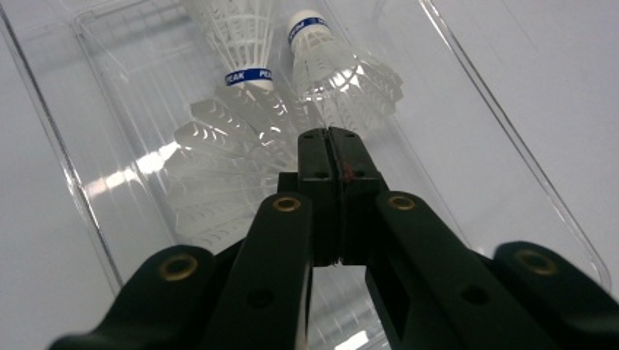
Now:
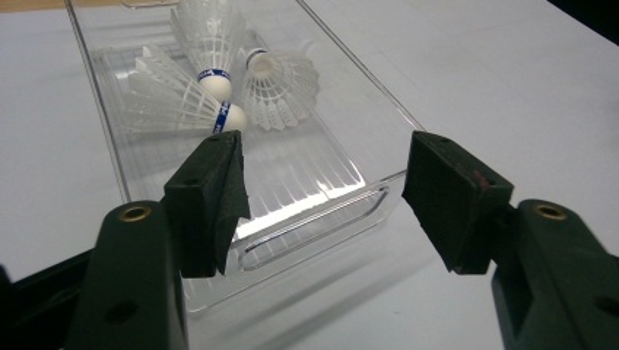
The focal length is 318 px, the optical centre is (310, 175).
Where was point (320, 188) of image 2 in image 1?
hidden
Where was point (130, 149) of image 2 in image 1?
[153, 192]
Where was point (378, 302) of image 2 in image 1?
out of view
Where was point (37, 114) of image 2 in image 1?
[23, 144]
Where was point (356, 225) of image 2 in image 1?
hidden
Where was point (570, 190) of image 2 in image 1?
out of view
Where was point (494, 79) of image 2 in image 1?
out of view
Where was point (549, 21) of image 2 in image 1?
out of view
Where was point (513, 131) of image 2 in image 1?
out of view
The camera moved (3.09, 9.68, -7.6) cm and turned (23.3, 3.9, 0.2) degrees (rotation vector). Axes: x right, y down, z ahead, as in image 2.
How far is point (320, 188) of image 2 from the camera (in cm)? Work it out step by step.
In image 1: hidden, so can't triangulate
Depth: about 23.9 cm
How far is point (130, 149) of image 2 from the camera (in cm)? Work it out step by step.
In image 1: (153, 192)
Lens distortion: small
Without the rotation = (153, 192) rotated by (-23.3, -3.9, -0.2) degrees = (104, 337)
Shift in y = 337 - 149 = 188 px
Pixels from centre = 337 - 175 = 162 px
Depth = (focal length * move down - pixels from centre * move ahead) / shift = (318 * 9.68 - 162 * (-7.6)) / 188 = (3078.24 - (-1231.2)) / 188 = 4309.44 / 188 = 22.9 cm
